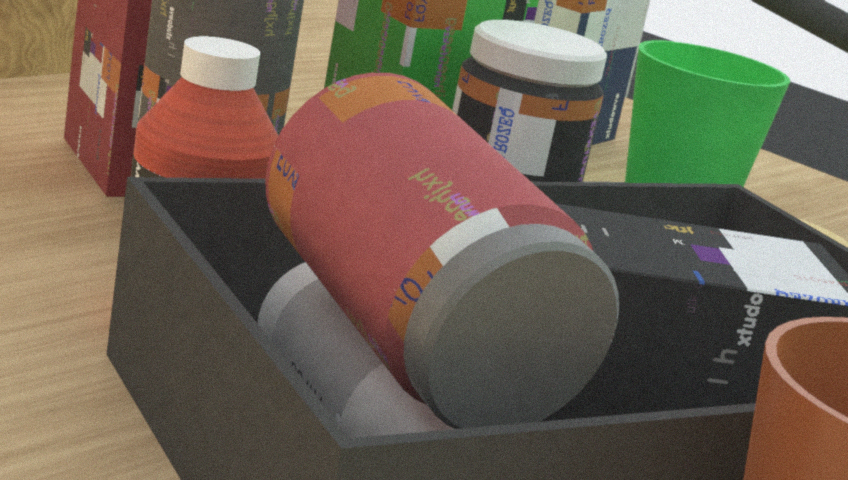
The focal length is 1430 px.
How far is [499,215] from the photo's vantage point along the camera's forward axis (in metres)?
0.43

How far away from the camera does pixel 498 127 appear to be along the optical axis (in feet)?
2.16

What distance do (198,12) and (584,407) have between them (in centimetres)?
24.2

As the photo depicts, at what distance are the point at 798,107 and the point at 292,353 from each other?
15.823 ft

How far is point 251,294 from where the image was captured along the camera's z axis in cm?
57.9

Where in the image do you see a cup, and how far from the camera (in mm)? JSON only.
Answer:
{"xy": [699, 114], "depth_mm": 797}

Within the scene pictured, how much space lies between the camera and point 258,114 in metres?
0.57

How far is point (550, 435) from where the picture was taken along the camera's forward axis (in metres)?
0.41

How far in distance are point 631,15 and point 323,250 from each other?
0.54 m

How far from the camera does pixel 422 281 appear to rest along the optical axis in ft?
1.39

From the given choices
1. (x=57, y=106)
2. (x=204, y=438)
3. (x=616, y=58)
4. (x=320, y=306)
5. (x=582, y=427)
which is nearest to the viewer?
(x=582, y=427)

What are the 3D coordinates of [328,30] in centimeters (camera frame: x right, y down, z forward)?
(-7.7, -17.0, 115.9)

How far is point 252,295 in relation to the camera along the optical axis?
58.0 cm

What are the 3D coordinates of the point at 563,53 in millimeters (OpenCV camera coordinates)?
(63, -85, 651)

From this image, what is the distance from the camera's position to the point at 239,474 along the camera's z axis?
442 mm

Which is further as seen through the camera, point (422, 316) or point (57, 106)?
point (57, 106)

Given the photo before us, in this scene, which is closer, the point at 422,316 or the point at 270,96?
the point at 422,316

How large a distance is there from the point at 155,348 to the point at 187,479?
5.3 centimetres
